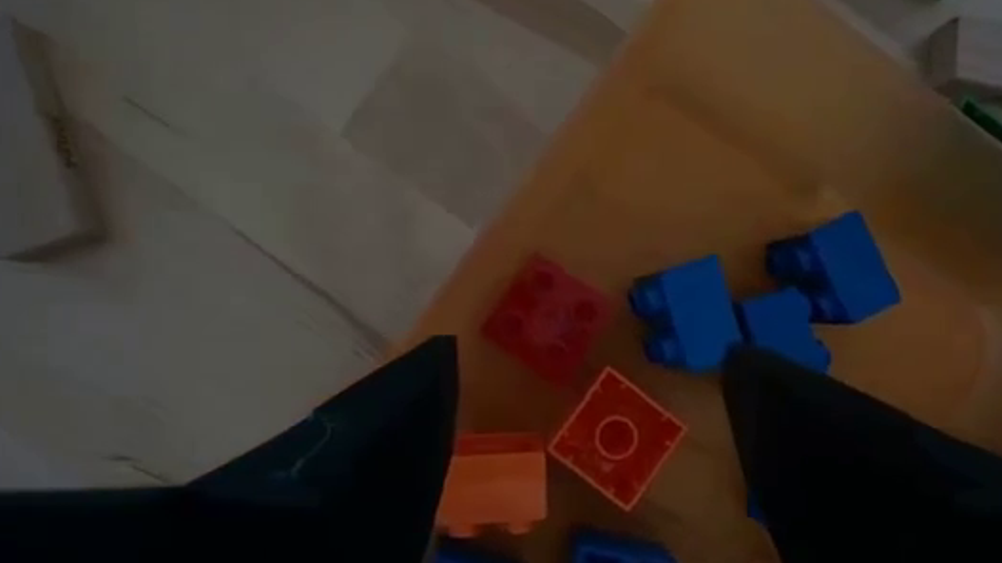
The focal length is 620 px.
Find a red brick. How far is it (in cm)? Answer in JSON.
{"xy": [548, 316], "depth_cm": 19.1}
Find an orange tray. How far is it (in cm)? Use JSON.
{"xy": [820, 118], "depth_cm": 19.5}
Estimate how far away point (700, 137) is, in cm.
22.6
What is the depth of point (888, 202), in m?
0.21
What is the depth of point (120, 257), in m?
0.20
